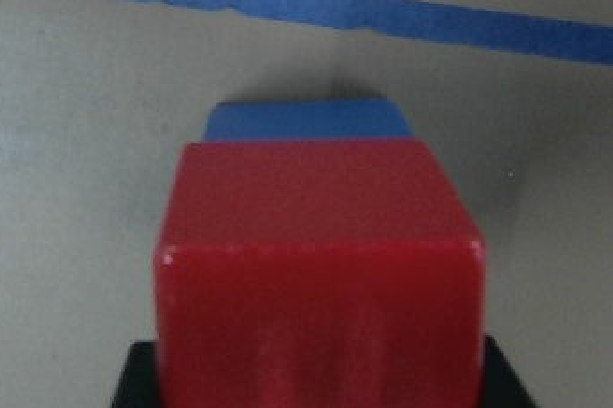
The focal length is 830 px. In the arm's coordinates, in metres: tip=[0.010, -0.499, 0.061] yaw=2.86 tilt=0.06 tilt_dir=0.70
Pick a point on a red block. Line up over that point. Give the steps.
Red block: pixel (316, 316)
Where the gripper would land: (309, 384)
Offset right in the picture: about 0.000 m
Offset up in the picture: about 0.027 m
Picture right, in the arm's axes = (cos(yaw), sin(yaw)) = (cos(2.86), sin(2.86)) = (-0.961, 0.278)
Picture up, in the arm's axes = (-sin(yaw), cos(yaw)) = (-0.278, -0.961)
Move = offset right * picture right + offset up * picture up = 0.000 * (-0.961, 0.278) + 0.027 * (-0.278, -0.961) = (-0.008, -0.026) m
New position = tip + move = (0.010, -0.499) + (-0.008, -0.026) = (0.002, -0.525) m
Length of the move = sqrt((-0.008)^2 + (-0.026)^2) = 0.027 m
Lined up before moving (within 0.02 m)? 0.027 >= 0.02, so no
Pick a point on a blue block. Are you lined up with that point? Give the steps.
Blue block: pixel (307, 120)
Where the gripper would land: (309, 384)
Offset right in the picture: about 0.001 m
Offset up in the picture: about 0.043 m
Picture right, in the arm's axes = (cos(yaw), sin(yaw)) = (cos(2.86), sin(2.86)) = (-0.961, 0.278)
Picture up, in the arm's axes = (-sin(yaw), cos(yaw)) = (-0.278, -0.961)
Move = offset right * picture right + offset up * picture up = 0.001 * (-0.961, 0.278) + 0.043 * (-0.278, -0.961) = (-0.013, -0.041) m
New position = tip + move = (0.010, -0.499) + (-0.013, -0.041) = (-0.003, -0.540) m
Length of the move = sqrt((-0.013)^2 + (-0.041)^2) = 0.043 m
Lined up (within 0.02 m)? 0.043 >= 0.02, so no
